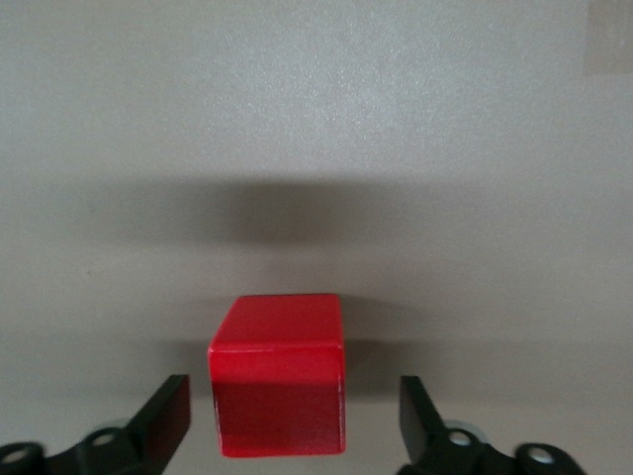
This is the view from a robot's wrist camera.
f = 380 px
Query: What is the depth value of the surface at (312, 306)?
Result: ~0.160 m
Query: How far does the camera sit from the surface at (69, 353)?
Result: ~0.181 m
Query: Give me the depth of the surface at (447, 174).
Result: ~0.161 m
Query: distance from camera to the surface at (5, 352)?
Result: ~0.181 m
